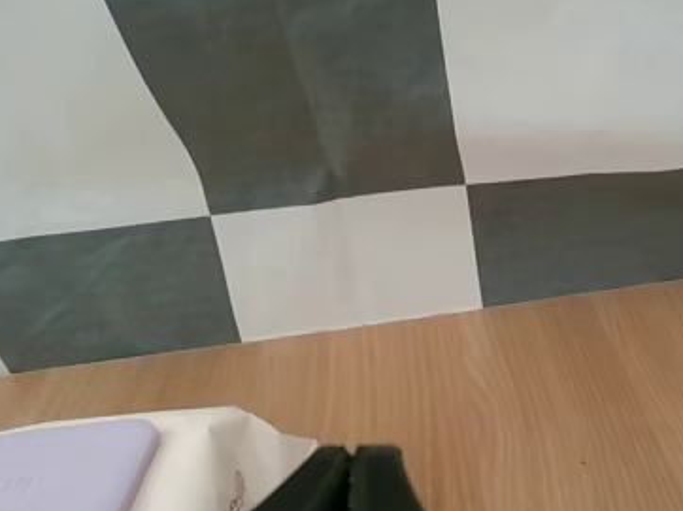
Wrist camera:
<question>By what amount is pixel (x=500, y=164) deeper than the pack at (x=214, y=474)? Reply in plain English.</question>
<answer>145 mm, approximately.</answer>
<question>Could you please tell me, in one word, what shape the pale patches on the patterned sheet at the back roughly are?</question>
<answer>Square</answer>
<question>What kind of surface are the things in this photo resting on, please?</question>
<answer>They are resting on a flat surface with a light brown wood grain.</answer>
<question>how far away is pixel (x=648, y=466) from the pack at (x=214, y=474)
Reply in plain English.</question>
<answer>Straight line: 185 mm.</answer>
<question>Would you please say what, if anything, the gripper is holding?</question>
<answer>The gripper doesn't appear to be holding anything, as its dark fingertips at the bottom edge have no object visible between them.</answer>
